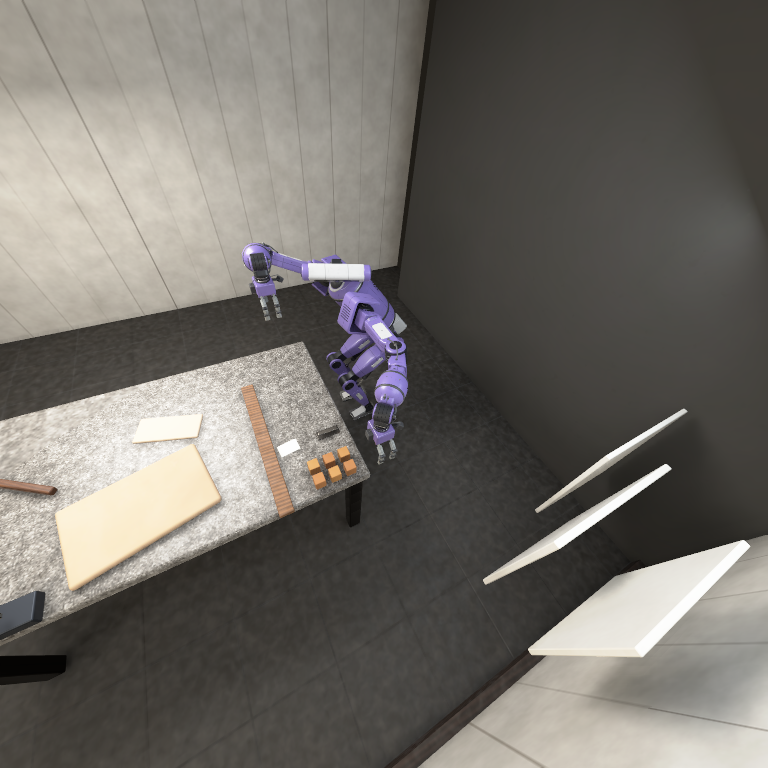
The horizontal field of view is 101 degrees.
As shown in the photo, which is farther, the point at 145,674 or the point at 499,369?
the point at 499,369

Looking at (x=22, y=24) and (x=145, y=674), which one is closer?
(x=145, y=674)

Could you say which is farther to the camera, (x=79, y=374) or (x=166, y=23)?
(x=79, y=374)

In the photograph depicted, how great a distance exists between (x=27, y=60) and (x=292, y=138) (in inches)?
59.36

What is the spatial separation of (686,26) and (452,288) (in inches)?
67.00

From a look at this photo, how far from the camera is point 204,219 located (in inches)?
106.50

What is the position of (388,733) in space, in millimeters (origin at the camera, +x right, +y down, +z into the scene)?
(20, 1558, 1408)

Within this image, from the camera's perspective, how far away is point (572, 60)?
4.693 feet

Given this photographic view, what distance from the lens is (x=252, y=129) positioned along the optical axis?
243.5 cm

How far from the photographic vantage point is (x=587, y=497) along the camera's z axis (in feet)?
6.884

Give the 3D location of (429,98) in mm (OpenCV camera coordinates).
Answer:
(325, -2038, 2256)

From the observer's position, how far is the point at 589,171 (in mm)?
1506

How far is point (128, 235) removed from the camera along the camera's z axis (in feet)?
8.341

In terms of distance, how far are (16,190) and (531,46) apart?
10.625 feet

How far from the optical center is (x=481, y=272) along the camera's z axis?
232.5 centimetres

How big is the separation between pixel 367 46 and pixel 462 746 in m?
4.174

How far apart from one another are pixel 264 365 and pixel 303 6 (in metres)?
2.447

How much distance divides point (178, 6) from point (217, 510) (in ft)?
9.443

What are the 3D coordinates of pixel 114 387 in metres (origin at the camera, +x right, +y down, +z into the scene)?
(-2.109, 0.027, 2.473)

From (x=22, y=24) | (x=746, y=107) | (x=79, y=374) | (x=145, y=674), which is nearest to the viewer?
(x=746, y=107)

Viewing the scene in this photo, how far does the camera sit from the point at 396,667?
1553 millimetres

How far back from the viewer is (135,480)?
1.276 metres

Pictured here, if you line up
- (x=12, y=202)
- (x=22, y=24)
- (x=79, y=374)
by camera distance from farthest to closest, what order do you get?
(x=79, y=374), (x=12, y=202), (x=22, y=24)
